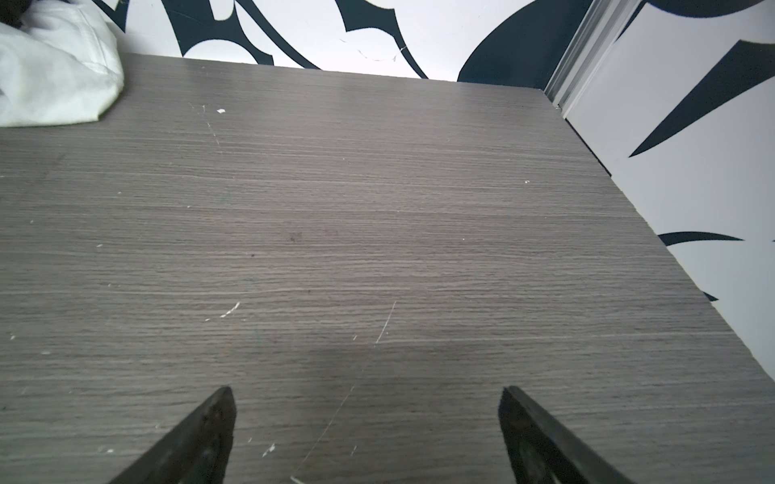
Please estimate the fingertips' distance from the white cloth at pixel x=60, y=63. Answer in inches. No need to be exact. Approximately 14 in.
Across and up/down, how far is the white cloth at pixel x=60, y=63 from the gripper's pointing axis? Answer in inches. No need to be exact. Left: 11 in / up: 5 in.
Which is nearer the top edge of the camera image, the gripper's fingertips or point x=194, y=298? Point x=194, y=298.
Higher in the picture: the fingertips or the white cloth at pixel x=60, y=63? The white cloth at pixel x=60, y=63.
